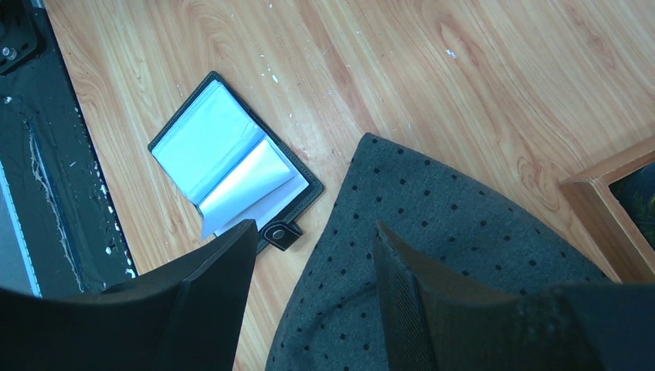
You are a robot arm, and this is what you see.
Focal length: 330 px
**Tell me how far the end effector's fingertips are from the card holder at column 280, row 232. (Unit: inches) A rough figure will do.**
4in from the fingertips.

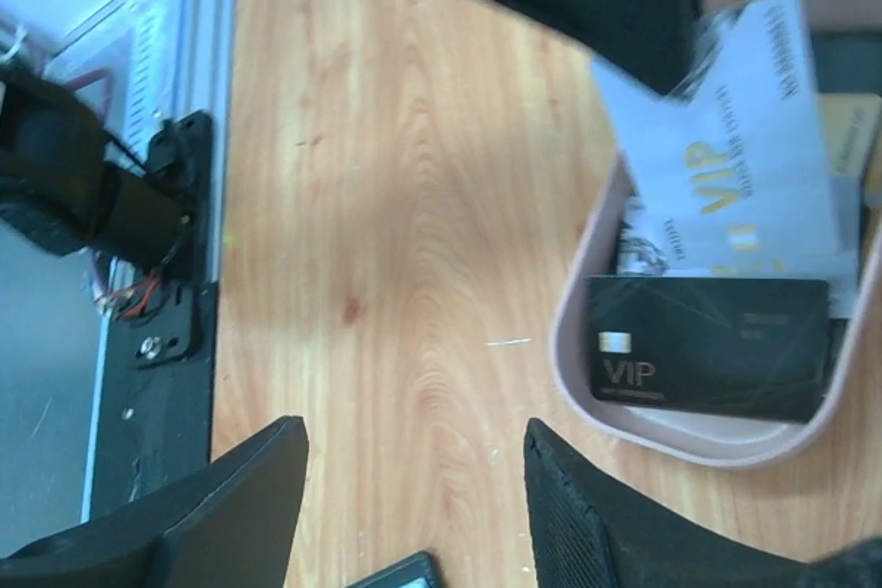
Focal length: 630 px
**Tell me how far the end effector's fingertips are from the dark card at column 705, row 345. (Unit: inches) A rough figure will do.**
6in from the fingertips.

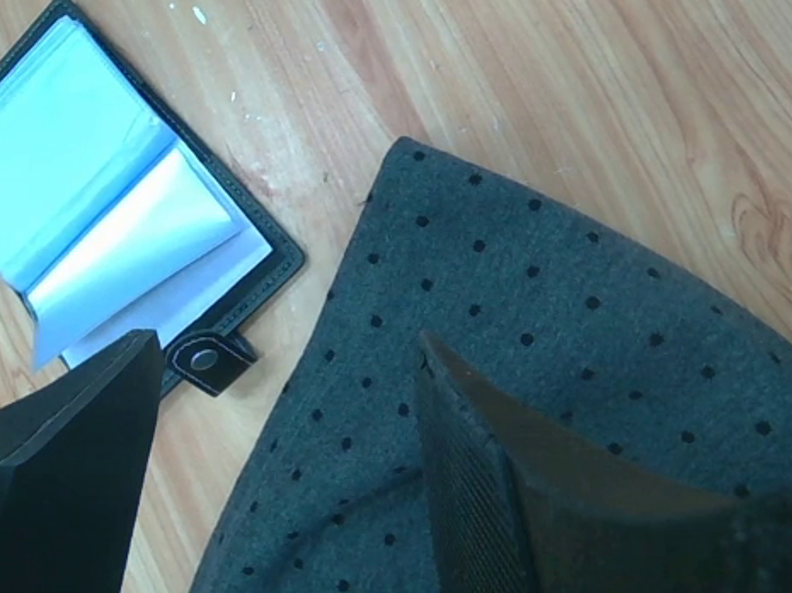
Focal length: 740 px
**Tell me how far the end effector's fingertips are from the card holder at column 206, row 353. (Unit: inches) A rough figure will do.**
4in from the fingertips.

